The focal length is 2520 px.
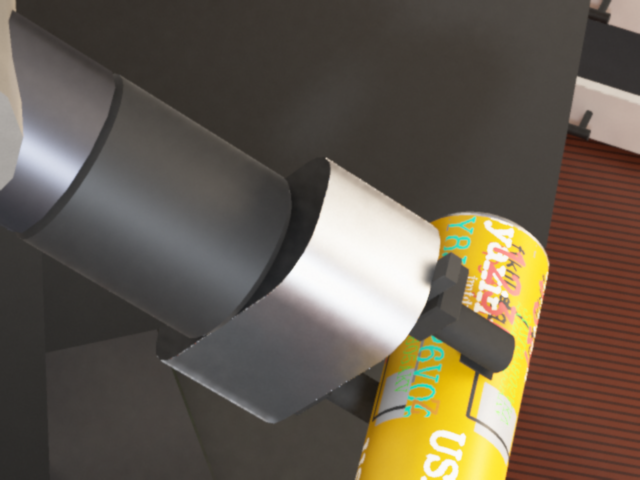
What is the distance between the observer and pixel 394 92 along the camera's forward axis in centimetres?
116.5

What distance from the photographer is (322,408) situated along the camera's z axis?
1.317 metres

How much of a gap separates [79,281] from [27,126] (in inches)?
13.89

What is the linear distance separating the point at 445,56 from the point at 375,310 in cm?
30.7

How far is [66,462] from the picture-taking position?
1.270m

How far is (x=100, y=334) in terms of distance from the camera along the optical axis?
4.011 ft

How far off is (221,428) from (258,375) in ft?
1.302

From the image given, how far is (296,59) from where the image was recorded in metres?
1.128

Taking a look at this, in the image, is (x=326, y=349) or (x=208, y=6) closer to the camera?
(x=326, y=349)

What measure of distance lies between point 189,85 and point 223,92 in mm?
18

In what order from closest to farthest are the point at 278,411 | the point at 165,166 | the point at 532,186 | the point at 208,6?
1. the point at 165,166
2. the point at 278,411
3. the point at 208,6
4. the point at 532,186

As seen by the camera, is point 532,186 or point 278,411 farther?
point 532,186

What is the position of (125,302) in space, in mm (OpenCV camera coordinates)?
(-94, 30, 1211)

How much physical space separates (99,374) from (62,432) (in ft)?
0.140

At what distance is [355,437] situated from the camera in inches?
51.36

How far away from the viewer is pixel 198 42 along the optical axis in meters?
1.101

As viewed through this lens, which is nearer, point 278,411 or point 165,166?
point 165,166

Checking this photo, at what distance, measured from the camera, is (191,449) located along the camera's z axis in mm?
1281

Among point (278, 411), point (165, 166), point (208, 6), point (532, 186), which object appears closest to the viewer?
point (165, 166)

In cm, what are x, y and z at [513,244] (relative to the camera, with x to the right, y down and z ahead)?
(7.3, 0.2, 95.5)

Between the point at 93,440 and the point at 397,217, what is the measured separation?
1.416 ft

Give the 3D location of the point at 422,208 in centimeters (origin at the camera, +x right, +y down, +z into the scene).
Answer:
(5.0, -1.5, 123.2)

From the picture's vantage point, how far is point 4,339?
116.1 centimetres
